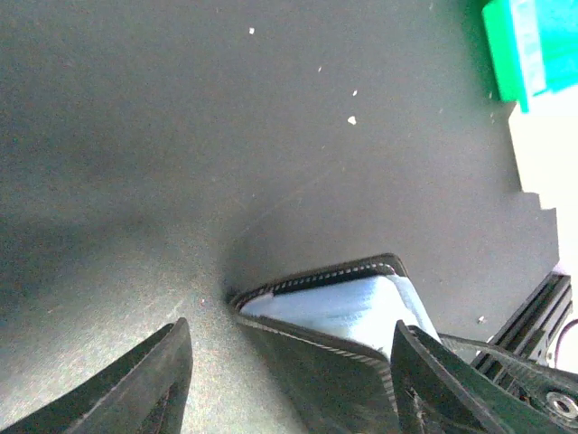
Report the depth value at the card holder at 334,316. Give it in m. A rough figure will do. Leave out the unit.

0.12

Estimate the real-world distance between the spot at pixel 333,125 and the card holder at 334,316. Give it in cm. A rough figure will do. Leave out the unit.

12

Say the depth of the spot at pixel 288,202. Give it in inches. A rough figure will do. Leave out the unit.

7

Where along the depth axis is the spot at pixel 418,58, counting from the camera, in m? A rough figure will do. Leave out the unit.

0.27

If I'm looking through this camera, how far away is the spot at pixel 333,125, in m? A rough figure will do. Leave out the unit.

0.20

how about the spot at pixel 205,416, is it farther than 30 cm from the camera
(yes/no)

No.

